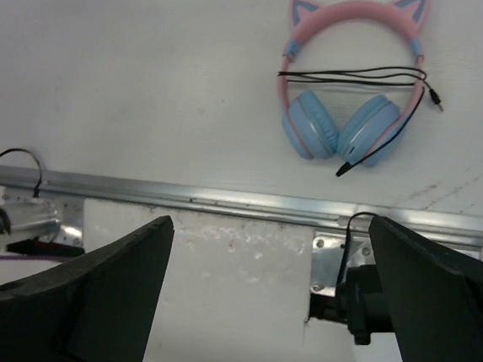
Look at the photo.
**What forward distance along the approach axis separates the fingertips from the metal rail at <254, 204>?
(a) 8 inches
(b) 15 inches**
(a) 8 inches

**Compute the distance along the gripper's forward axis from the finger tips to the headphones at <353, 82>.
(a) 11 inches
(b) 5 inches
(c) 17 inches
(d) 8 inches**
(a) 11 inches

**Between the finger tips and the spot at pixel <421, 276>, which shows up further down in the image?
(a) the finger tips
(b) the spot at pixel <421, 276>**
(b) the spot at pixel <421, 276>

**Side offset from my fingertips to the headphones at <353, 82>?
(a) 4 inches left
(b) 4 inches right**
(b) 4 inches right

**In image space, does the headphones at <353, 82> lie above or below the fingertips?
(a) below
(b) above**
(b) above

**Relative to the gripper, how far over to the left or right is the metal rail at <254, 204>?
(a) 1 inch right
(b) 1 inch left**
(b) 1 inch left

